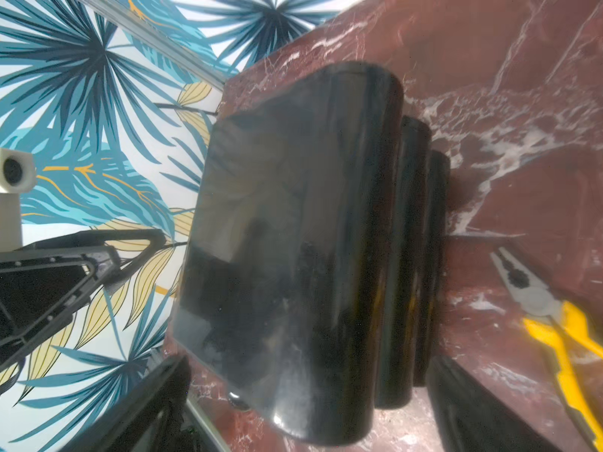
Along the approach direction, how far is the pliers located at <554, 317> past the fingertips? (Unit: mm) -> 78 mm.
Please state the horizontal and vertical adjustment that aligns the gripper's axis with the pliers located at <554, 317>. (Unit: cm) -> Right: 18.4 cm, down: 5.6 cm.
